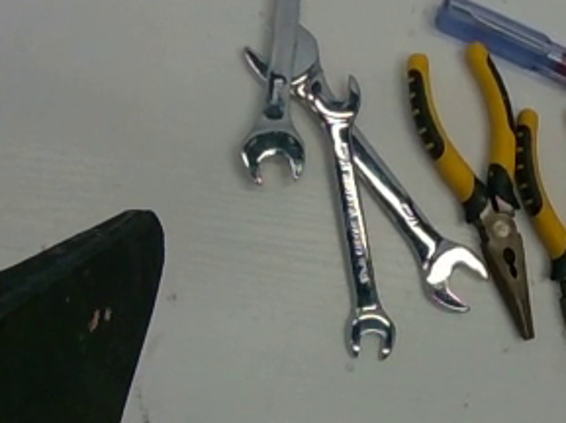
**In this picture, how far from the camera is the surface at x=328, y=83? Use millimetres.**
402 millimetres.

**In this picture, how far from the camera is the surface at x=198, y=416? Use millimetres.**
365 millimetres.

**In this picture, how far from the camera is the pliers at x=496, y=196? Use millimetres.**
399 millimetres.

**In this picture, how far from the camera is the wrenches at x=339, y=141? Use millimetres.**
393 millimetres.

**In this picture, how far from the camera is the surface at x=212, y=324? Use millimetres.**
373 millimetres.

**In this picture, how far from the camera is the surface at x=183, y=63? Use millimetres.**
391 millimetres.

